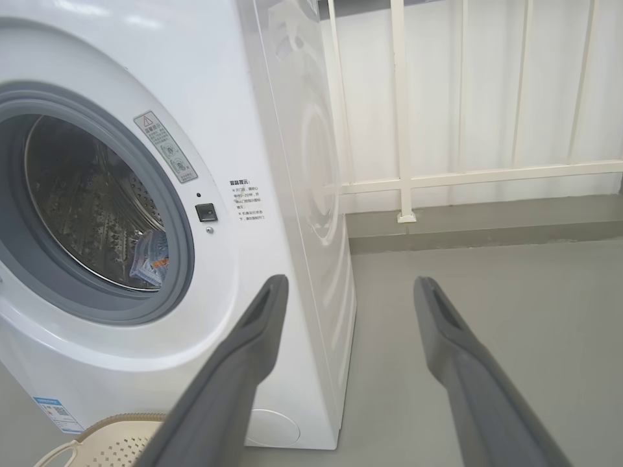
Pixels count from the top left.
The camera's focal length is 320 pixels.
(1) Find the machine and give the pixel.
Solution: (290,195)
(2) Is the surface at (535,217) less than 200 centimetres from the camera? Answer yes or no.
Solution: Yes.
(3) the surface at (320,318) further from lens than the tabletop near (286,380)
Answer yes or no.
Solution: Can't see any tabletop.
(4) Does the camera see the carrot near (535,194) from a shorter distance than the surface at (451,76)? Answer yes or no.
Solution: Not in frame.
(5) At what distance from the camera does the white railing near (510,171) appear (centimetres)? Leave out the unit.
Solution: 123.0
